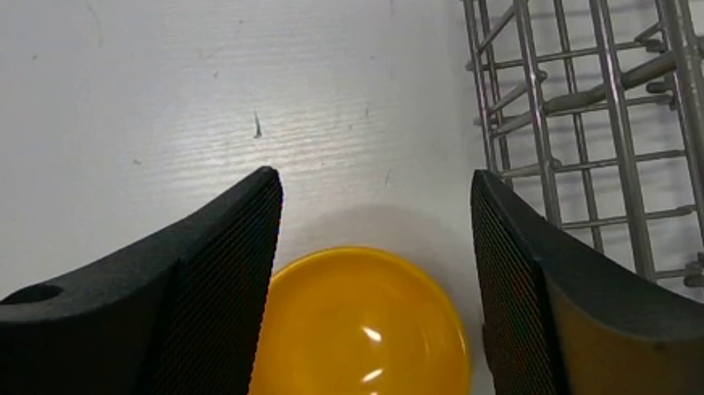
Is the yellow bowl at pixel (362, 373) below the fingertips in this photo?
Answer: Yes.
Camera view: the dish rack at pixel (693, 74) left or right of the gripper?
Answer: Easy: right.
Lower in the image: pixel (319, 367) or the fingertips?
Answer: In the image, pixel (319, 367) appears lower than the fingertips.
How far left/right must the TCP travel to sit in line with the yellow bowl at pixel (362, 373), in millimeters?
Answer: 13 millimeters to the left to line up with the yellow bowl at pixel (362, 373).
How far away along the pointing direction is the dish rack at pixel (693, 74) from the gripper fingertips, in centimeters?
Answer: Looks like 0.9 centimeters.
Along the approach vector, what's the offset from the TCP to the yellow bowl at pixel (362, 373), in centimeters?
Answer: Looks like 1.9 centimeters.
